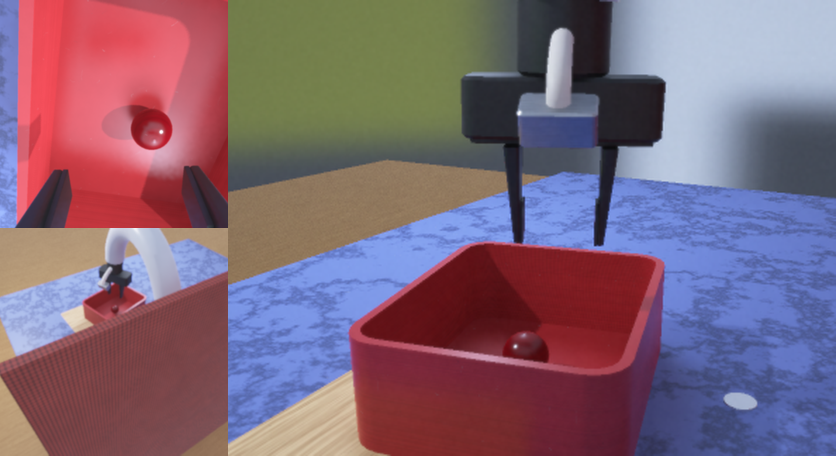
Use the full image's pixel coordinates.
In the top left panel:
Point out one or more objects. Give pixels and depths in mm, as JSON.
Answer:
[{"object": "ball", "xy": [151, 129], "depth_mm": 207}, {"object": "bin", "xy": [130, 73], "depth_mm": 223}]

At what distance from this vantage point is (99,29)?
0.205 meters

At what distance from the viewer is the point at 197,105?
9.34 inches

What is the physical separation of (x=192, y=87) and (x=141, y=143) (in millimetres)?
75

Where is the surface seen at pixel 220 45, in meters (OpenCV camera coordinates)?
(0.096, -0.061, 0.211)

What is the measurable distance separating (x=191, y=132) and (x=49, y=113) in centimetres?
14.7

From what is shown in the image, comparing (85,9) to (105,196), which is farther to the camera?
(105,196)

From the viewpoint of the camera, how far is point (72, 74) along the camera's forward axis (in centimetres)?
22.3

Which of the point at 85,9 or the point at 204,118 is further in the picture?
the point at 204,118

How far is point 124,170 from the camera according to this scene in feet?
0.901

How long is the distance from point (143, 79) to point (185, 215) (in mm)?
174

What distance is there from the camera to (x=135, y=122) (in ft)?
0.712

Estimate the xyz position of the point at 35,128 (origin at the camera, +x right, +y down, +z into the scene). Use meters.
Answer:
(-0.057, 0.011, 0.172)

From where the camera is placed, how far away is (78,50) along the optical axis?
213 millimetres

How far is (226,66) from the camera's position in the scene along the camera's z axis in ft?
0.720

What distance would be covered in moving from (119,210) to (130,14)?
0.207m

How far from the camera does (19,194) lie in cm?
18.2
